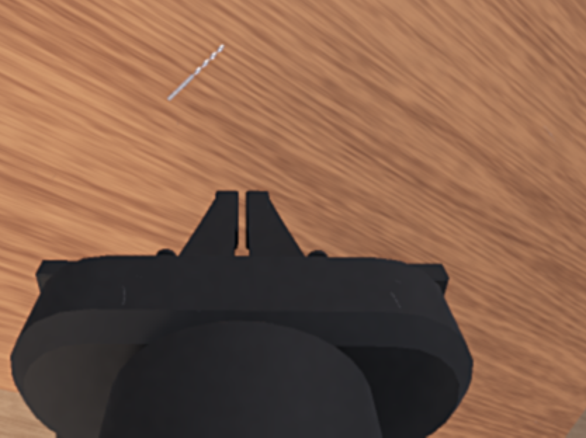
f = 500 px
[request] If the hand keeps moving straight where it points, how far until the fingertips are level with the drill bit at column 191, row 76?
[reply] about 229 mm
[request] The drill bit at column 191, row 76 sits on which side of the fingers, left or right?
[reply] left
